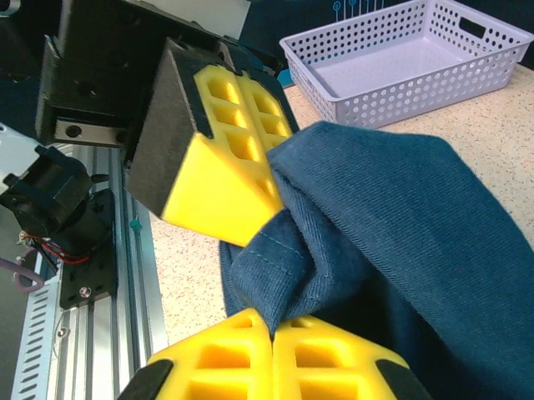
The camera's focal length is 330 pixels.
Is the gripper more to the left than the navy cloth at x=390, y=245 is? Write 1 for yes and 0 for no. 1
